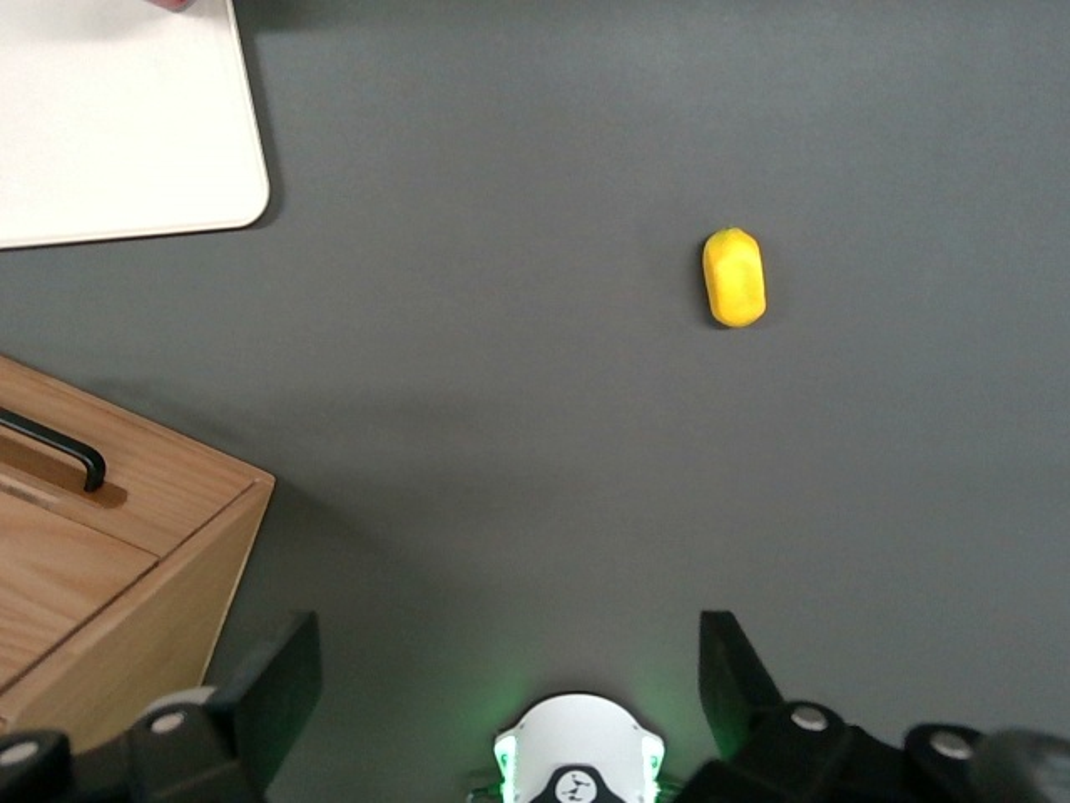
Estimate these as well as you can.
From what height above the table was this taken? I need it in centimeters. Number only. 57.2
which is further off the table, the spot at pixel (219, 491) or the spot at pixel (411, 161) spot at pixel (219, 491)
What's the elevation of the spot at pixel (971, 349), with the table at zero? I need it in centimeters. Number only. 0.0
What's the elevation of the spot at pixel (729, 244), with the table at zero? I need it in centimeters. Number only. 3.7
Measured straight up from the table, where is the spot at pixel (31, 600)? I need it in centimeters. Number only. 23.7
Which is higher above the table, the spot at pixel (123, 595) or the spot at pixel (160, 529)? spot at pixel (123, 595)
